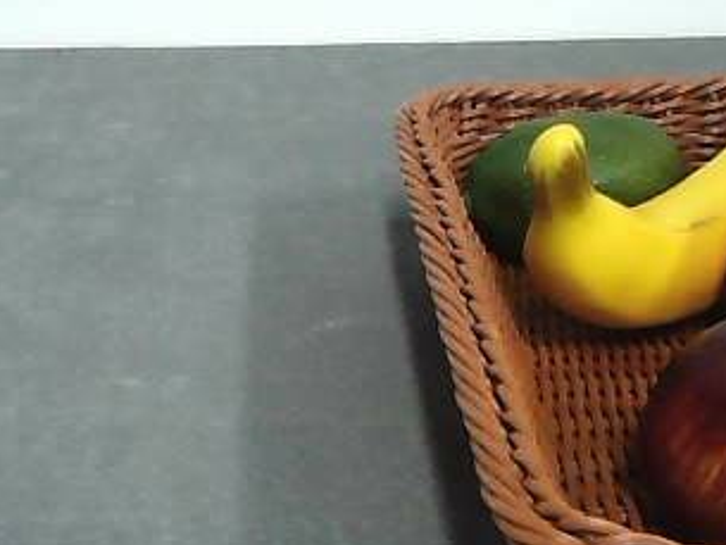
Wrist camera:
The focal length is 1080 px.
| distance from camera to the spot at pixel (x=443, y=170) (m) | 0.38 |
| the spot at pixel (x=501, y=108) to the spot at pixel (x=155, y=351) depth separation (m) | 0.06 |
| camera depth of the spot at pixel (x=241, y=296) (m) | 0.42 |
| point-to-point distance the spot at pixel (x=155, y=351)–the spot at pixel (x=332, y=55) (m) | 0.37 |
